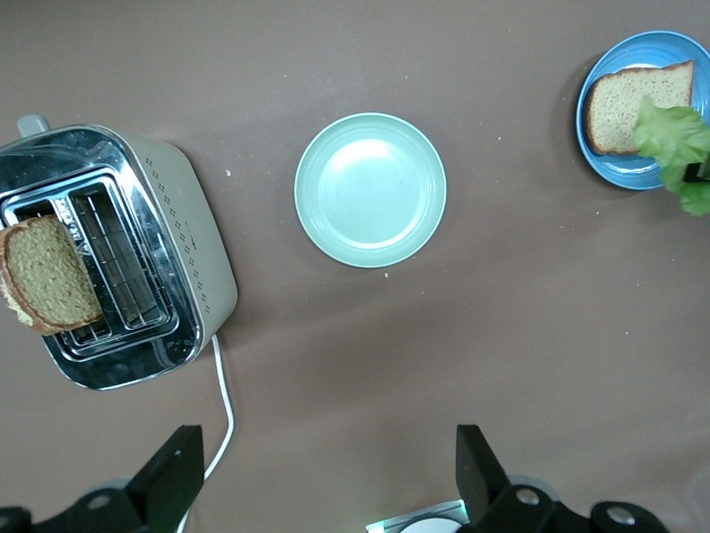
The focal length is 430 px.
In the camera's view, which direction should the gripper travel to get farther from the toaster, left or right?
[A] right
[B] left
Answer: [A] right
If the gripper must avoid moving toward the toaster, should it shift right or left in the camera image?
[A] right
[B] left
Answer: [A] right
